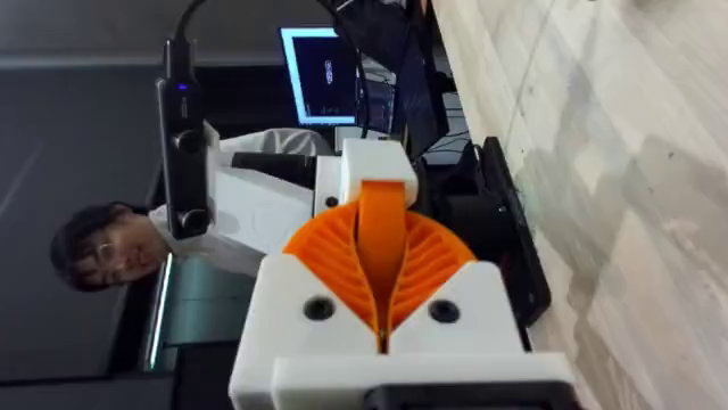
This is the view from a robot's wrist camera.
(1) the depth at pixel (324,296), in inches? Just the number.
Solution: 5.0
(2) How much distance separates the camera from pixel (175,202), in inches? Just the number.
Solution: 12.3
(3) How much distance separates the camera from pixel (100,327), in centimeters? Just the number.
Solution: 228.3
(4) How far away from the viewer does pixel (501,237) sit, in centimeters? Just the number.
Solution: 39.7
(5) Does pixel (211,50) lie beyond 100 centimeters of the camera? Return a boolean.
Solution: True
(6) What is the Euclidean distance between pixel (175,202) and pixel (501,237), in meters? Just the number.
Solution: 0.286
